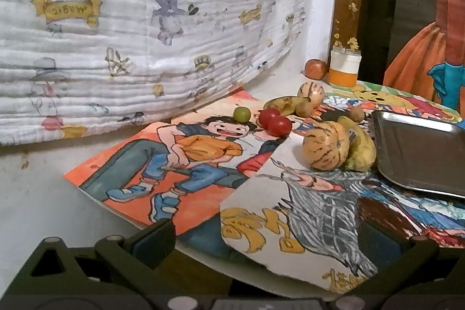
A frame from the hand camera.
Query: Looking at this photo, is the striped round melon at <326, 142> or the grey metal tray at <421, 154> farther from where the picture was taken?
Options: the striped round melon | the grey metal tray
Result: the grey metal tray
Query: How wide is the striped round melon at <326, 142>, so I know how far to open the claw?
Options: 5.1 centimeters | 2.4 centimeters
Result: 5.1 centimeters
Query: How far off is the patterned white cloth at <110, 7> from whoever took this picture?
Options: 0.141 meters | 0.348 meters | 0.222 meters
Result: 0.222 meters
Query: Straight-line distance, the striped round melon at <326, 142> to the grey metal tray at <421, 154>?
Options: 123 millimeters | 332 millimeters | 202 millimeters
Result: 202 millimeters
